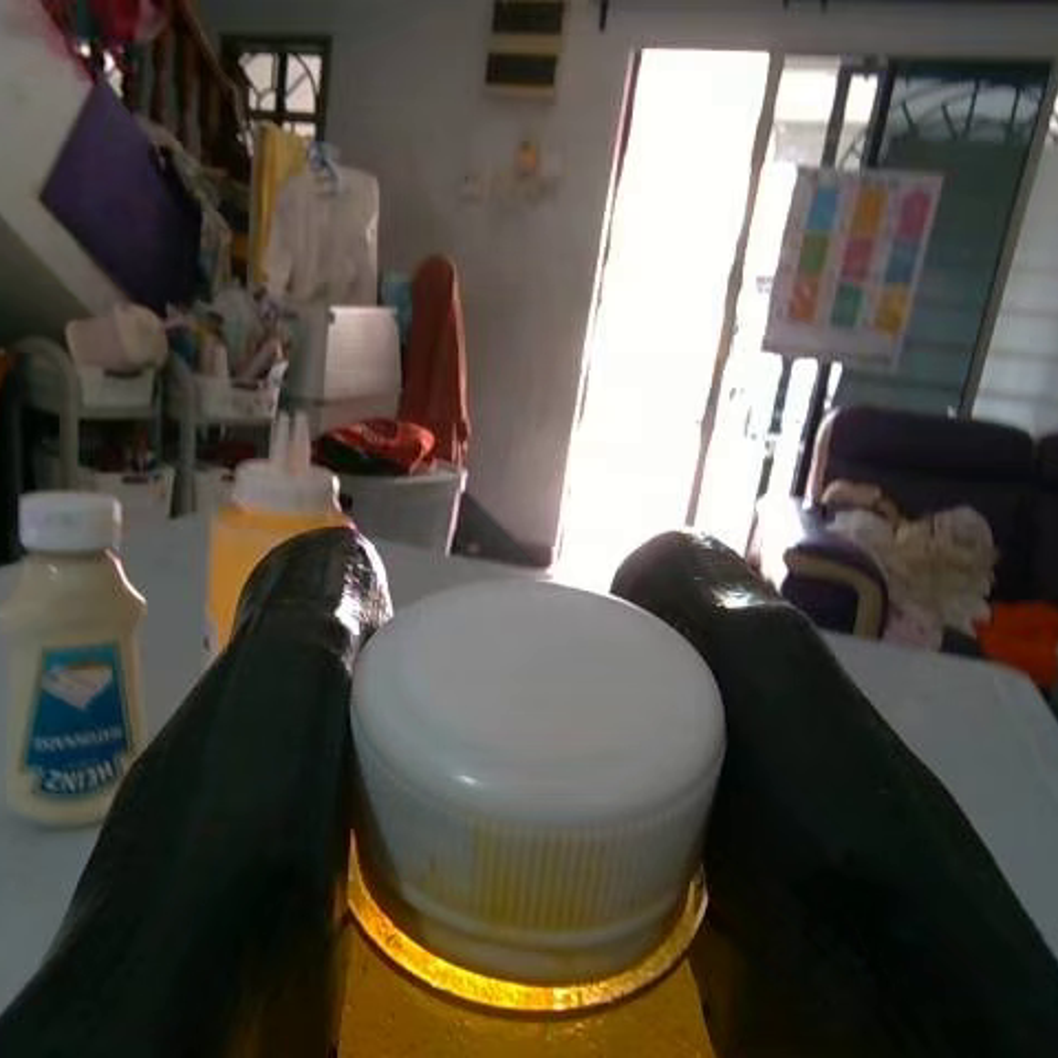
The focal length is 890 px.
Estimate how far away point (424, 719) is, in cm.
6.3
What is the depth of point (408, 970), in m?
0.065
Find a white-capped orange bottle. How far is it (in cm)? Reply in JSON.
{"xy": [285, 497], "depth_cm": 32.9}
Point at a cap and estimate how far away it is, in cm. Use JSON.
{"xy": [541, 721], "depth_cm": 6.3}
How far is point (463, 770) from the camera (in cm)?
6.0
